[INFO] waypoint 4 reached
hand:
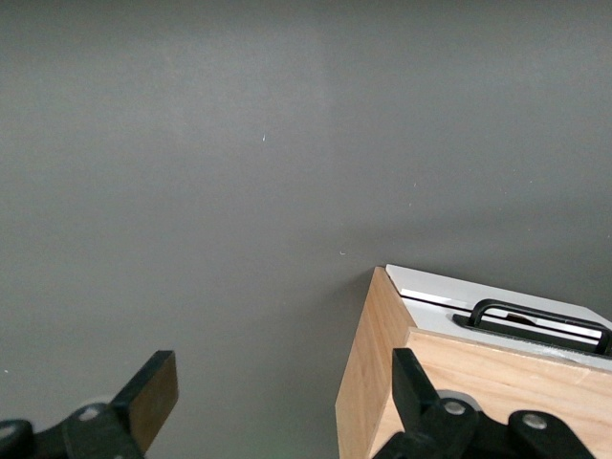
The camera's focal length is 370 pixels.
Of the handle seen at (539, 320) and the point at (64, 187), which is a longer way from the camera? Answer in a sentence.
The more distant is the point at (64, 187).
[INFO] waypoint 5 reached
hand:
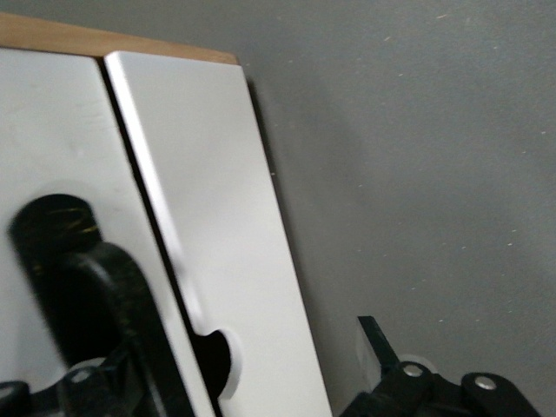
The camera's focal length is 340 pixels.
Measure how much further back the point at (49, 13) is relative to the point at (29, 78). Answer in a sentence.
It's 0.188 m deeper.
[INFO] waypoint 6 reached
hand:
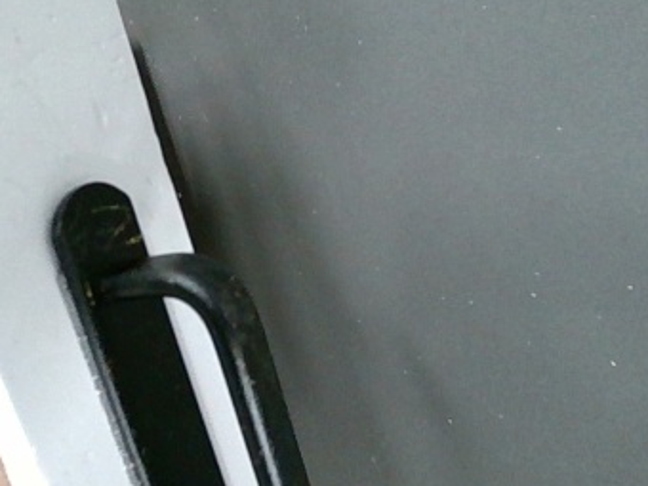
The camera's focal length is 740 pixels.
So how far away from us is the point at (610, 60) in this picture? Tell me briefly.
Somewhere near 0.268 m.
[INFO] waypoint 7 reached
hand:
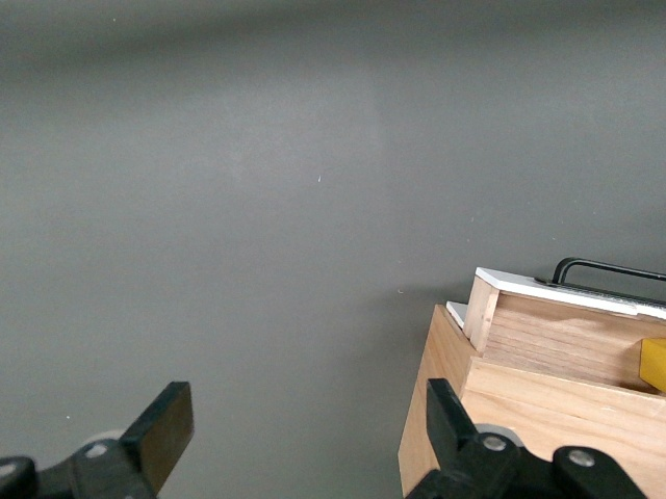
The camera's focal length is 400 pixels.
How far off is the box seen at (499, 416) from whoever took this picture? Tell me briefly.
Roughly 0.402 m.
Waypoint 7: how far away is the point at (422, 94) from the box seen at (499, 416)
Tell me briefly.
0.418 m
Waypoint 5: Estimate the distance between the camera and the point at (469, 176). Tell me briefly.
Estimated at 0.199 m.
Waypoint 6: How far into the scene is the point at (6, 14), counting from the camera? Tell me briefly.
Roughly 0.162 m from the viewpoint.
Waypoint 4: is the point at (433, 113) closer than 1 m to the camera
yes
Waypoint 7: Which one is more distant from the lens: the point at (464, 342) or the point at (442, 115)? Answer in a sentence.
The point at (442, 115) is deeper.
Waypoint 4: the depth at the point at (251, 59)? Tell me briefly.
About 0.503 m from the camera.
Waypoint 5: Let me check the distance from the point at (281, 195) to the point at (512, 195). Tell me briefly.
0.149 m or so.
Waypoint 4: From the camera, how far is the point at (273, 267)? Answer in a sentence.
The point at (273, 267) sits about 0.572 m away.
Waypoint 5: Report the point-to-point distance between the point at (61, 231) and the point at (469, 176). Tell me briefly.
Best guess: 0.210 m.
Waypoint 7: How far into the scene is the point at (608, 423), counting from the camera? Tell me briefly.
About 0.395 m.
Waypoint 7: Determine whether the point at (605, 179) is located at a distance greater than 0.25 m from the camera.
yes
